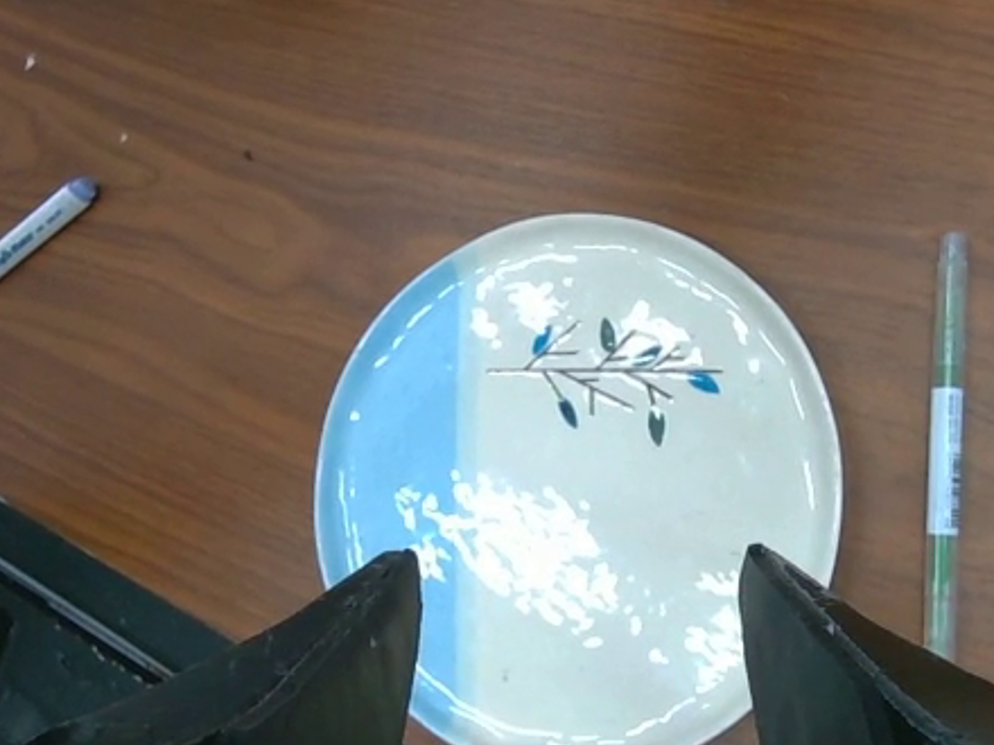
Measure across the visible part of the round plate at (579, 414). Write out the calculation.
Real size ≈ 20.7 cm
Opposite edges: (437, 267), (735, 722)
Size in the image = √((735 - 437)² + (722 - 267)²) = 544 px
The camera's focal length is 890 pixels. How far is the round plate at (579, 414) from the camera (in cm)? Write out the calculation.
Depth = focal length · real size / size in the image = 890 · 20.7 / 544 = 33.9 cm
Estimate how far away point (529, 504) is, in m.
0.34
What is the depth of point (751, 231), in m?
0.33
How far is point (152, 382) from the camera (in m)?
0.42
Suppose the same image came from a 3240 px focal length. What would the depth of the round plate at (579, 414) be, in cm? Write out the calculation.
Depth = focal length · real size / size in the image = 3240 · 20.7 / 544 = 123.3 cm
